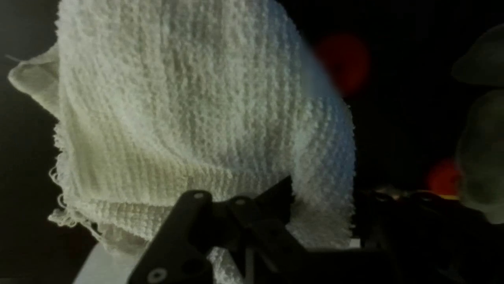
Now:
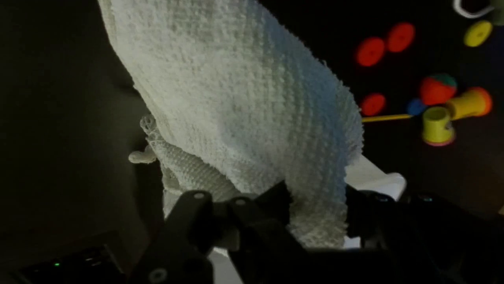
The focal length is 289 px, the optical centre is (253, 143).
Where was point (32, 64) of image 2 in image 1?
out of view
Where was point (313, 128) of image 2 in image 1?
moved
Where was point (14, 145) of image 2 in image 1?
out of view
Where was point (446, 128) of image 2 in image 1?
out of view
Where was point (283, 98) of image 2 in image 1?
moved
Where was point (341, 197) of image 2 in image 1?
moved
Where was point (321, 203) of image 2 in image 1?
moved
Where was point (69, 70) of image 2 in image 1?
out of view
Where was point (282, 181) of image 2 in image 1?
moved
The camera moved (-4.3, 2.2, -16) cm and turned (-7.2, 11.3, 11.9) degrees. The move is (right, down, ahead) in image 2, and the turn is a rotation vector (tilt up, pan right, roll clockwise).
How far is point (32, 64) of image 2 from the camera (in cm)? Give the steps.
In image 1: out of view, so can't triangulate
Depth by eye ≈ 23.9 cm
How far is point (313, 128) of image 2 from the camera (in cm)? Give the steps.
In image 1: it moved, so can't triangulate
Depth by eye ≈ 12.4 cm
